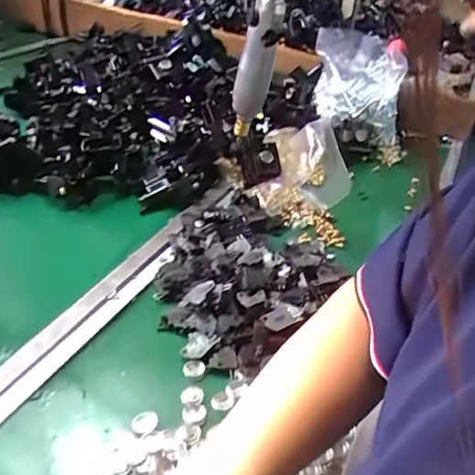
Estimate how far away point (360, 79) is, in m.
0.870
